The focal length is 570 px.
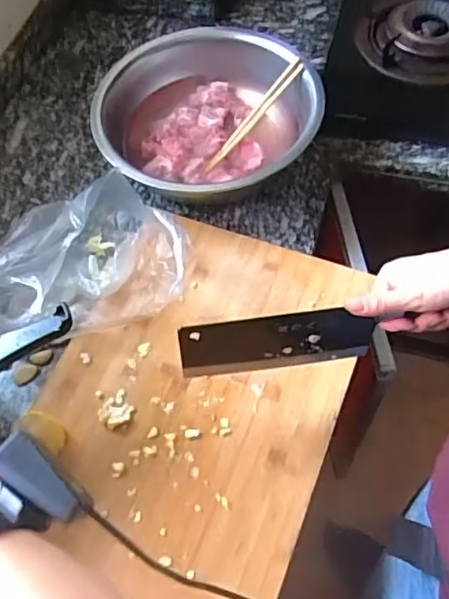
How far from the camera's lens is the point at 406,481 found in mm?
1281

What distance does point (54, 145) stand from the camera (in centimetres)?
87.9

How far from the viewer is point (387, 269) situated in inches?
21.35

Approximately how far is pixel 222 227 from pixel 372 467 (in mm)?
762

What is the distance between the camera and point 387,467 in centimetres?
128.9

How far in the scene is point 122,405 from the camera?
65.0 centimetres

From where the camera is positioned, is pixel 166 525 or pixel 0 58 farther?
pixel 0 58

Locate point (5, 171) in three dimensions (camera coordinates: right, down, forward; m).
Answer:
(-0.329, -0.193, 0.855)

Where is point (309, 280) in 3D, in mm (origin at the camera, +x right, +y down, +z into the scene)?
(106, -24, 717)

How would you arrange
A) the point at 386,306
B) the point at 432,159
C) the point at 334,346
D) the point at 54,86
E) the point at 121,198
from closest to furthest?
the point at 386,306
the point at 334,346
the point at 121,198
the point at 432,159
the point at 54,86

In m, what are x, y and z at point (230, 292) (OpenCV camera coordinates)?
(0.007, -0.009, 0.699)

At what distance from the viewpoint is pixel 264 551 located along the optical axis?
0.562 m

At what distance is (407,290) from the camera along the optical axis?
20.35 inches

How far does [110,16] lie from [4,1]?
0.198 meters

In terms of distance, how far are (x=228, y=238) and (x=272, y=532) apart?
361 millimetres

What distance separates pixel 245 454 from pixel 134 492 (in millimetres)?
122

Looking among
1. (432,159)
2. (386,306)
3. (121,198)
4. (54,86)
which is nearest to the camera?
(386,306)

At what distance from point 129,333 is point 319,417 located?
0.803ft

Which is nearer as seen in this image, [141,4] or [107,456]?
[107,456]

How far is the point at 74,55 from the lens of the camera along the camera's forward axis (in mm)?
954

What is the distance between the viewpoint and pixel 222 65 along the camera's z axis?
2.840 feet

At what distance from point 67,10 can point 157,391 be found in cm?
70.7
